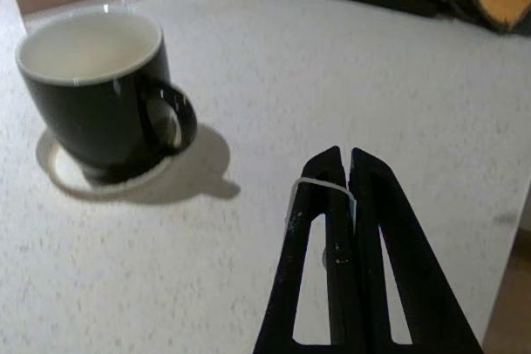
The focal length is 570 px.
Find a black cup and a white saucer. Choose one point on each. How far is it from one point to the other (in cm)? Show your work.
Black cup: pixel (92, 61), depth: about 39.3 cm
White saucer: pixel (57, 163), depth: about 42.0 cm
Difference across the image: about 7.8 cm
Depth difference = 42.0 - 39.3 = 2.7 cm
Straight-line distance = sqrt(difference across the image^2 + depth difference^2) = sqrt(7.8^2 + 2.7^2) = 8.3 cm
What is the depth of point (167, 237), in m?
0.371
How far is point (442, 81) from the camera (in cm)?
48.7
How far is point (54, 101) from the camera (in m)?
0.343
